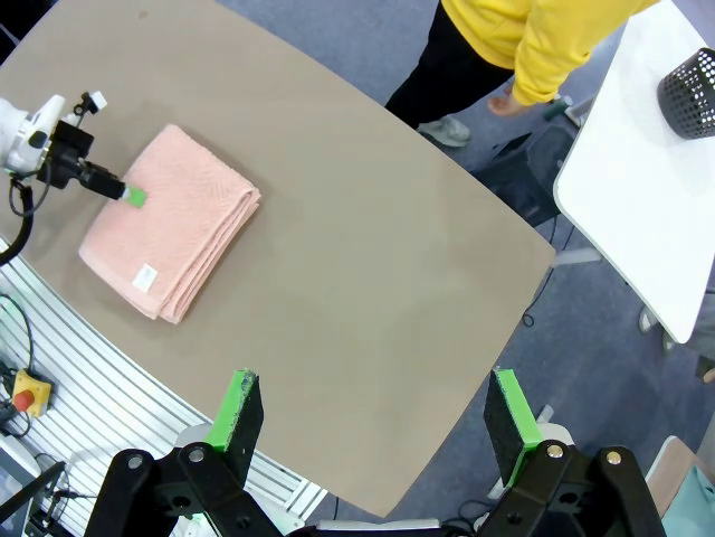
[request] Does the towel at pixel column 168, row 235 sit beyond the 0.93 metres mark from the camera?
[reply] no
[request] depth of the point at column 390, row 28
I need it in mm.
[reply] Looks like 1623 millimetres.
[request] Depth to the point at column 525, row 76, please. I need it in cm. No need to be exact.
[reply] Around 66 centimetres.
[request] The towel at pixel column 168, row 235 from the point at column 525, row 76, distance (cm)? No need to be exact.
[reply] Just about 69 centimetres.
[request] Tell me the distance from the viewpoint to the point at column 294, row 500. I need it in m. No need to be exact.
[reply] About 0.75 metres from the camera.
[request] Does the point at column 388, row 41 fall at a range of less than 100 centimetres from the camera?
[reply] no
